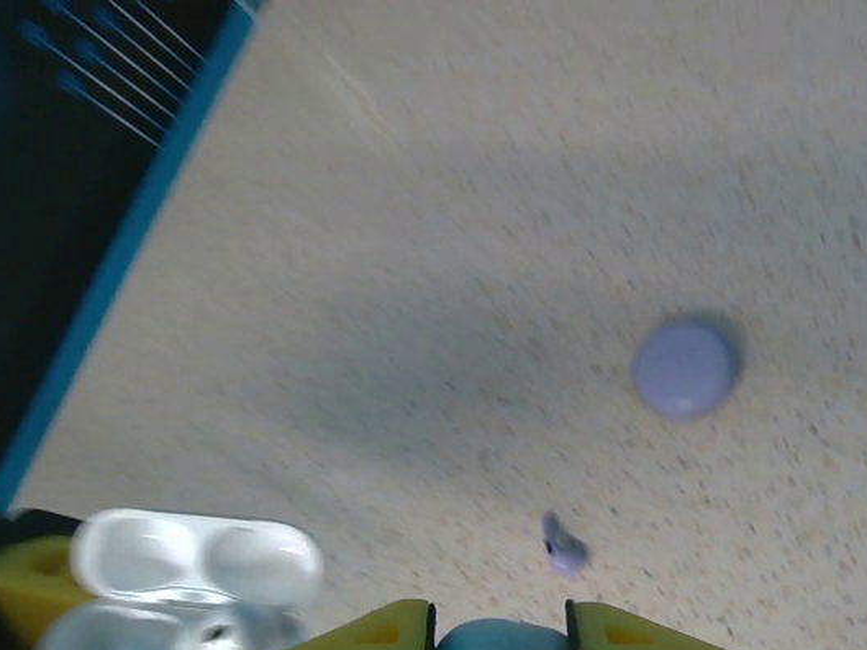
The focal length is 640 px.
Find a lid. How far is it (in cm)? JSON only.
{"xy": [128, 555], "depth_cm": 15.6}
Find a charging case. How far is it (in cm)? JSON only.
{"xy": [161, 572], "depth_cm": 15.4}
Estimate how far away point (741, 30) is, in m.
0.37
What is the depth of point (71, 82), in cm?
61.0
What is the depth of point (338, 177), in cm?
50.8
